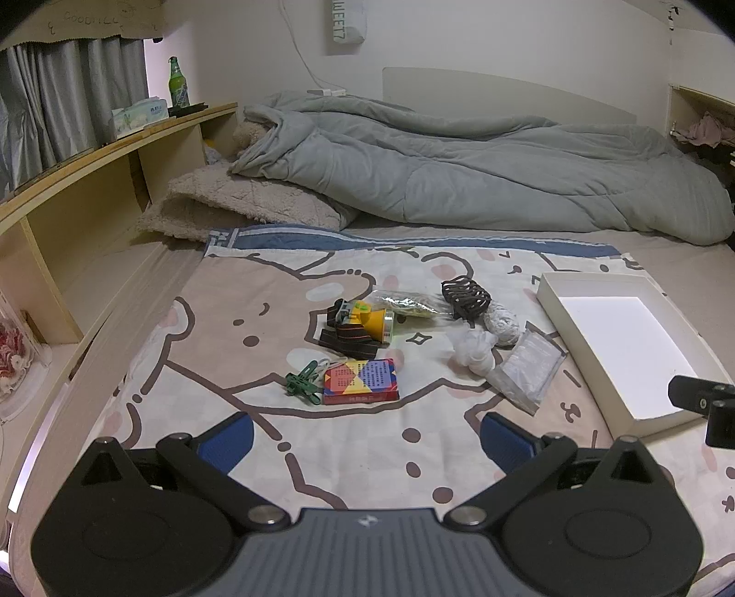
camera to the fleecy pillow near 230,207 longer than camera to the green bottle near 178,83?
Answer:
nope
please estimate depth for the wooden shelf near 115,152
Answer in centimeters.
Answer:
48.0 cm
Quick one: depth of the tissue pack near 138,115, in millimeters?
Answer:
649 mm
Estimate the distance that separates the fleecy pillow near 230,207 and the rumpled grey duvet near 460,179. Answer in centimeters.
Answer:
54.9 cm
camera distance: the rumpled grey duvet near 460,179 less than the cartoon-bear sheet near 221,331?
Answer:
nope
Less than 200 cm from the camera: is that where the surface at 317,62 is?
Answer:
yep
